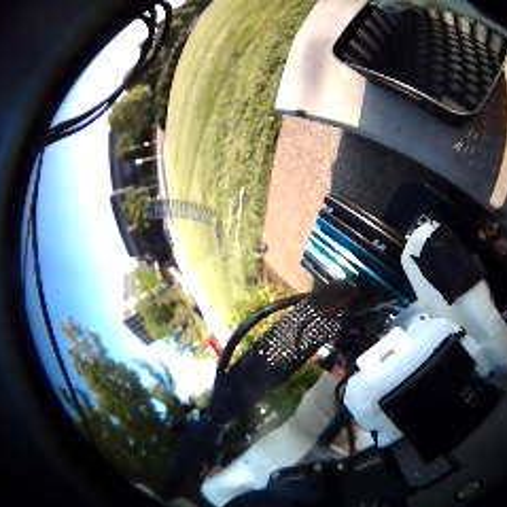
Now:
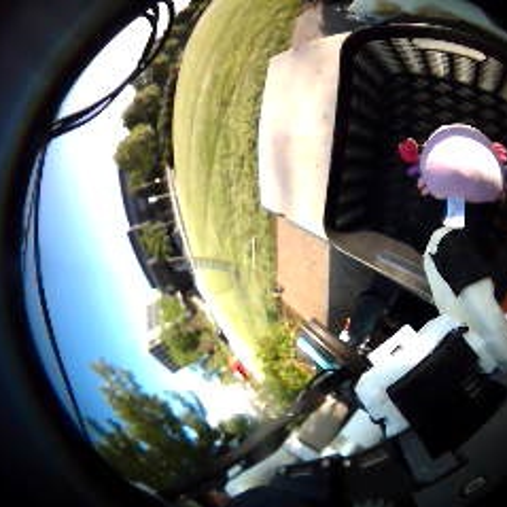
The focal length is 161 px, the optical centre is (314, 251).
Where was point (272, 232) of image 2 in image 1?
[266, 180]
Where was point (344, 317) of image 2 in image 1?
hidden
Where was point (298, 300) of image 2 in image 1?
[282, 261]
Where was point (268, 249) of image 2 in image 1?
[257, 200]
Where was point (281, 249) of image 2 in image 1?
[272, 200]
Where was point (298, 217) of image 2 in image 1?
[321, 108]
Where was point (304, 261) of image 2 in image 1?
[297, 212]
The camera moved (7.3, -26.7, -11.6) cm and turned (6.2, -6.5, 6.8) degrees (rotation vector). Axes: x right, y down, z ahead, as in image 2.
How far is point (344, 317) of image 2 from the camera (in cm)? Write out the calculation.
Same point in image 1: hidden, so can't triangulate
Depth ≈ 139.8 cm
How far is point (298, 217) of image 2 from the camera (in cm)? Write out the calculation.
Same point in image 1: (321, 108)
Lens distortion: too large to triangulate
Depth ≈ 53.0 cm
